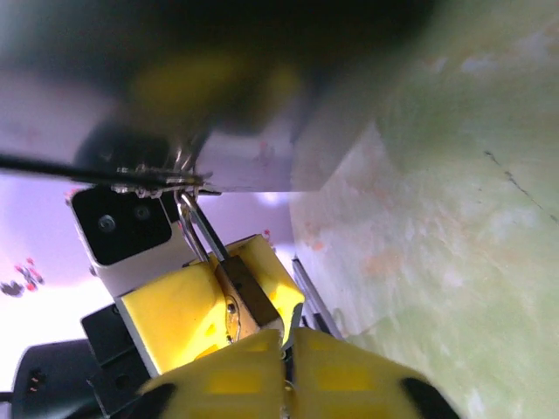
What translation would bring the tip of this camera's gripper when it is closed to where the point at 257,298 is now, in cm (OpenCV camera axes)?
(-0.9, -1.2, 0.3)

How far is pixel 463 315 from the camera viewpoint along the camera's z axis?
0.490 feet

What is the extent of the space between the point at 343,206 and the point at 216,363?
0.787ft

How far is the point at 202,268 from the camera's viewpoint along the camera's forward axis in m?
0.11

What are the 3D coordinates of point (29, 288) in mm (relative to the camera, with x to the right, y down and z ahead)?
(-524, 163, 698)

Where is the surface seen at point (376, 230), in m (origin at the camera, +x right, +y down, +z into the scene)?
(0.065, 0.014, 0.232)

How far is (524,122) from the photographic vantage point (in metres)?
0.10

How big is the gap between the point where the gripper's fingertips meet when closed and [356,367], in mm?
26

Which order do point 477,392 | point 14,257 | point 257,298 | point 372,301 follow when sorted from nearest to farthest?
point 257,298
point 477,392
point 372,301
point 14,257

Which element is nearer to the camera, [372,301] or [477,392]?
[477,392]

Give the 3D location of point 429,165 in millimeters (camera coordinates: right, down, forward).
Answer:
(67, -20, 153)

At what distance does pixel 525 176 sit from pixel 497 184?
0.01m

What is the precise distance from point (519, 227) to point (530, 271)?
0.01 meters

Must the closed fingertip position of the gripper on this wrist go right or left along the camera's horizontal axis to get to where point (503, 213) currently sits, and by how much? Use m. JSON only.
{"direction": "right", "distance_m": 0.074}

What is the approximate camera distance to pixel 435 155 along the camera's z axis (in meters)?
0.15

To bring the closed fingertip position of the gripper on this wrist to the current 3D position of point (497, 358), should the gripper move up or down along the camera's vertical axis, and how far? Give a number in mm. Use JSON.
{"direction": "down", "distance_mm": 22}

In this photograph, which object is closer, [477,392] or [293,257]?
[477,392]

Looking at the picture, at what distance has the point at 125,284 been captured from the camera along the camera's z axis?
179 millimetres

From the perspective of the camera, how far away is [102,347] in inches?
6.12

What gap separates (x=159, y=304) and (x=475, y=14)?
13.9 centimetres

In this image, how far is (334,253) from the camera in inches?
14.37

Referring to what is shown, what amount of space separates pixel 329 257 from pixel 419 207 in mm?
231

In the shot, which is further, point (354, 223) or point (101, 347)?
point (354, 223)

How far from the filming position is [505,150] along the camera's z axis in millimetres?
109

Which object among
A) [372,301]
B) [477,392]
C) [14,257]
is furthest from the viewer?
[14,257]

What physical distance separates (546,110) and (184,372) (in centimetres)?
11.2

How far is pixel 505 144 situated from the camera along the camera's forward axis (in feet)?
0.35
